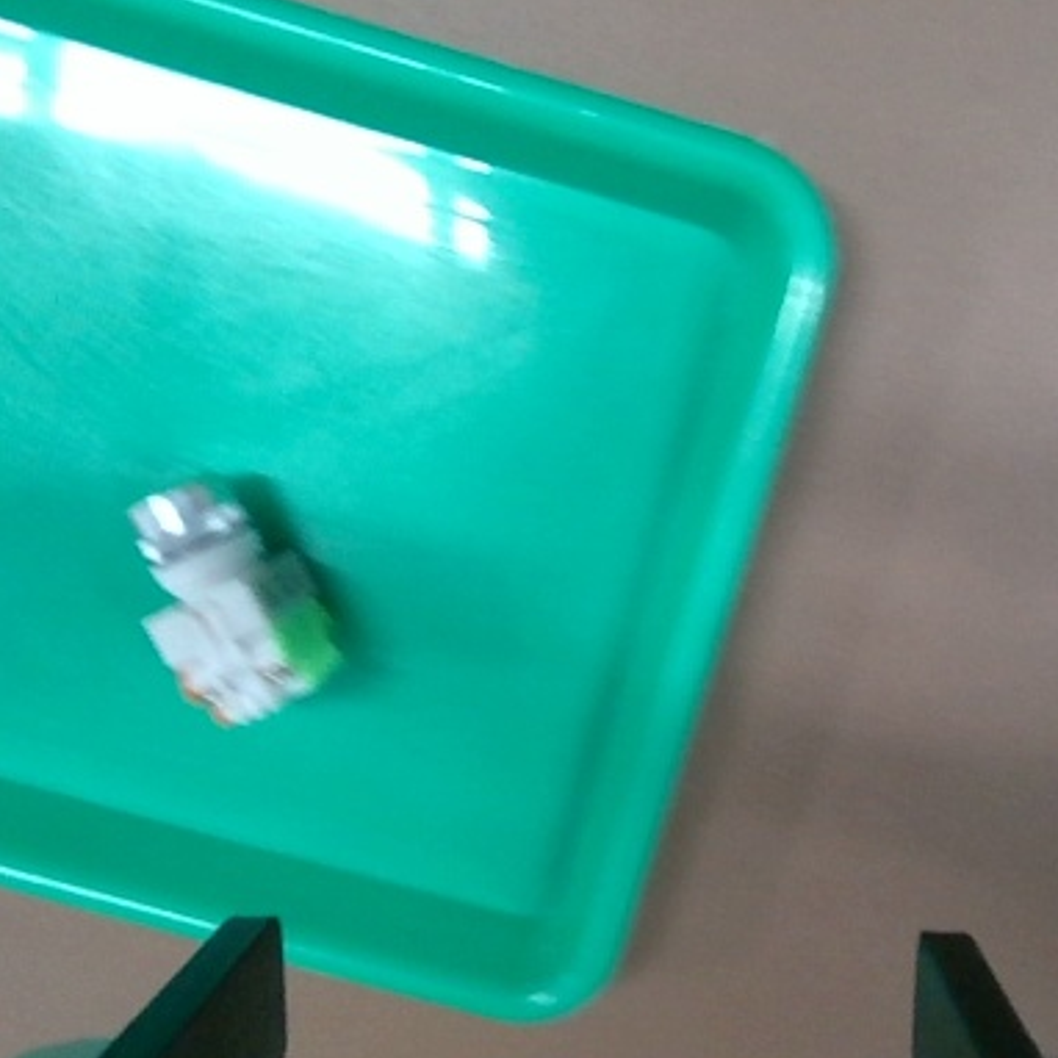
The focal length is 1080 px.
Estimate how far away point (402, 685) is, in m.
0.316
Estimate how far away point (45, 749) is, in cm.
32.4
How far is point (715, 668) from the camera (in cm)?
31.3
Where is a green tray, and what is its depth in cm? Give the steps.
Pixel: (134, 225)
Edge pixels: (86, 904), (324, 16)
Apparent span = sqrt((324 - 86)^2 + (904 - 16)^2) = 919 px
Physical span ≈ 24.9 cm
Depth = focal length * physical span / apparent span = 1080 * 24.9 / 919 = 29.3 cm
